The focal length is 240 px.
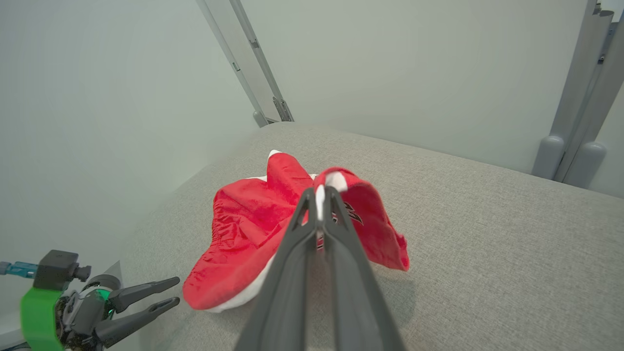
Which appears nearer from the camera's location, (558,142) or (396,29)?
(558,142)

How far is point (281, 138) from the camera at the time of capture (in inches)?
21.88

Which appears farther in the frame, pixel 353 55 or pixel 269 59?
pixel 269 59

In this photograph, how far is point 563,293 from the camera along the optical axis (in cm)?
18.6

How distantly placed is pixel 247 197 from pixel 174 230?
7.15 inches

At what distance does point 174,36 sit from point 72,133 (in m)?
0.434

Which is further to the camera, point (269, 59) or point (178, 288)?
point (269, 59)

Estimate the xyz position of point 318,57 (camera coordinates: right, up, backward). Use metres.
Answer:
(0.020, 0.371, -0.764)

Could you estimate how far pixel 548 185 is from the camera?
271 millimetres

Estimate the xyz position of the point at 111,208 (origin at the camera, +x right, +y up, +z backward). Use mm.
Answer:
(-678, -120, -794)

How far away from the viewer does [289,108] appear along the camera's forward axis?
1096mm

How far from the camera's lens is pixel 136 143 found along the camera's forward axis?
2.629 feet

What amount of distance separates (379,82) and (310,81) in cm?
29.5

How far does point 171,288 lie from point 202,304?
0.401ft

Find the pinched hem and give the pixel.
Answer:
[331,181]

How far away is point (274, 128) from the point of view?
2.026ft

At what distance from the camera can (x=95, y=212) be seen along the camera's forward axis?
0.759m

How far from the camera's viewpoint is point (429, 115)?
62.2 cm
